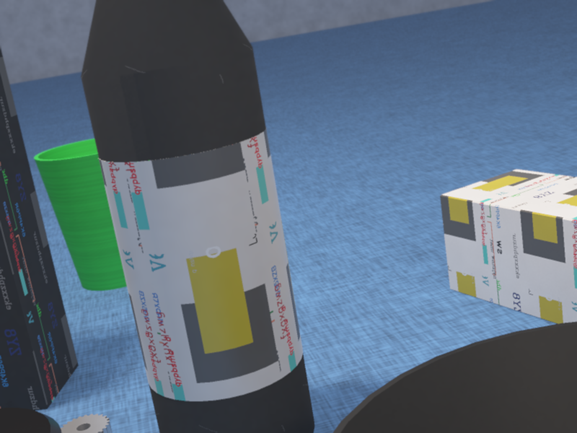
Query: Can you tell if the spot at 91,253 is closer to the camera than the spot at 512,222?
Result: No
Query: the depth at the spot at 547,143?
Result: About 91.7 cm
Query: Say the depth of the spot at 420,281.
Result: About 57.4 cm
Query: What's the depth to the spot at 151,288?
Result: About 35.8 cm
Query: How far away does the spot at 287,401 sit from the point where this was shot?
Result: About 38.0 cm
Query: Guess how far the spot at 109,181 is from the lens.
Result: About 35.5 cm
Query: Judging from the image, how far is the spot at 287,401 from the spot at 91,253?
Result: About 31.8 cm
